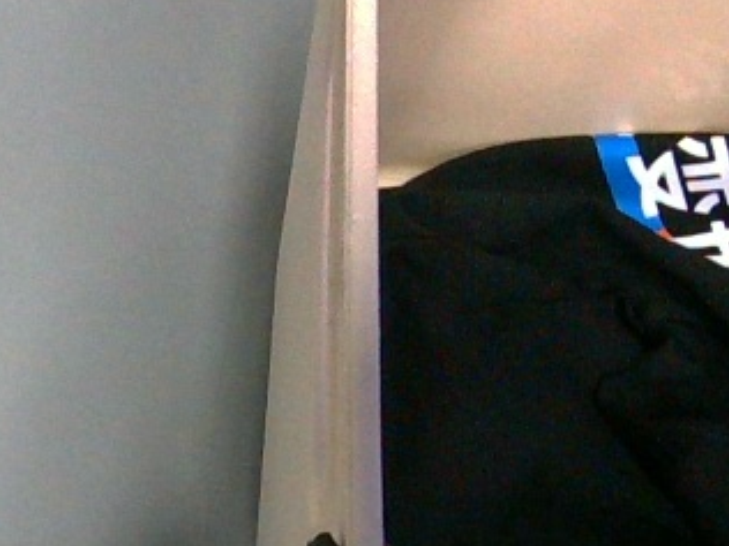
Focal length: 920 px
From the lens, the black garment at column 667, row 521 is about 265 millimetres away.
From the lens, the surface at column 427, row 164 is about 323 millimetres away.
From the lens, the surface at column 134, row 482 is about 284 millimetres away.
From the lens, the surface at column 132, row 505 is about 281 millimetres away.
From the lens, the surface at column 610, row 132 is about 324 millimetres away.
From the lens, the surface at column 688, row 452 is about 268 millimetres away.
